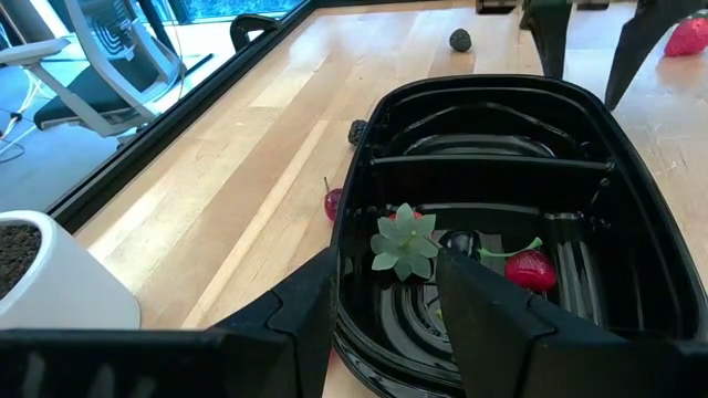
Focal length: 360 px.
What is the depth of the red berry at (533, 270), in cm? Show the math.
True span: about 2.4 cm
Endpoints: (506, 270), (554, 270)
Span in pixels = 554 - 506 = 48 px
Distance from the camera = focal length * true span / span in pixels = 360 * 2.4 / 48 = 18.0 cm
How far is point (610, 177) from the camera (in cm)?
20.0
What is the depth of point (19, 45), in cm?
121.4
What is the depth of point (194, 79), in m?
2.212
